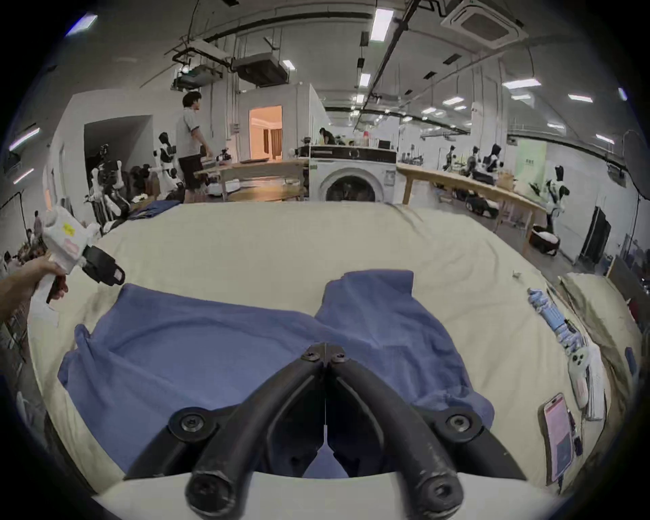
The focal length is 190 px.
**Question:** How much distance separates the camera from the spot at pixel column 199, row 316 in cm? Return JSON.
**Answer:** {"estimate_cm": 25.4}

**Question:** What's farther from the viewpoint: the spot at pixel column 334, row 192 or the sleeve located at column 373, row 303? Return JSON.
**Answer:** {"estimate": "spot at pixel column 334, row 192"}

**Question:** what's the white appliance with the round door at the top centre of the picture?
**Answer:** a front-loading washing machine

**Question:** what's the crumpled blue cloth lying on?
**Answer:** It's lying on a surface covered with a cream-coloured sheet.

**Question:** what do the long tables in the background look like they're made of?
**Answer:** They look like they're made of light-coloured wood.

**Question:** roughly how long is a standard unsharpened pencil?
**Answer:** A standard unsharpened pencil is about 19 cm long.

